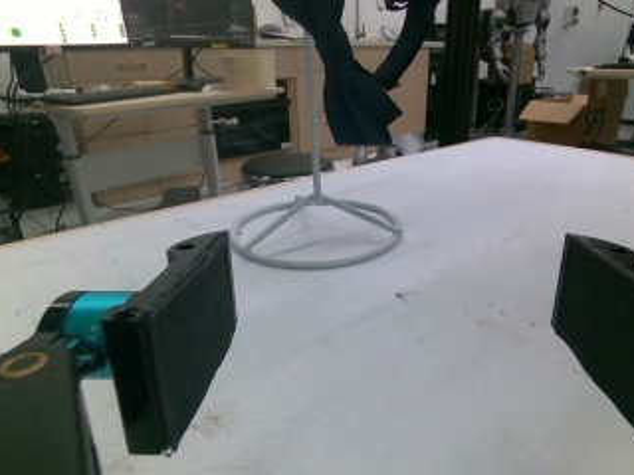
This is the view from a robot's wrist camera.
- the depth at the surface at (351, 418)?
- approx. 0.17 m
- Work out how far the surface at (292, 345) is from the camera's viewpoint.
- approx. 0.22 m
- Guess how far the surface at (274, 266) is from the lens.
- approx. 0.30 m
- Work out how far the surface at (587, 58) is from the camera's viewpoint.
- approx. 4.04 m
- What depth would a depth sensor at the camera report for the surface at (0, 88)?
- approx. 2.48 m
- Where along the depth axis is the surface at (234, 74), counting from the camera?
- approx. 1.65 m
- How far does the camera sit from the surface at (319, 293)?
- approx. 0.26 m
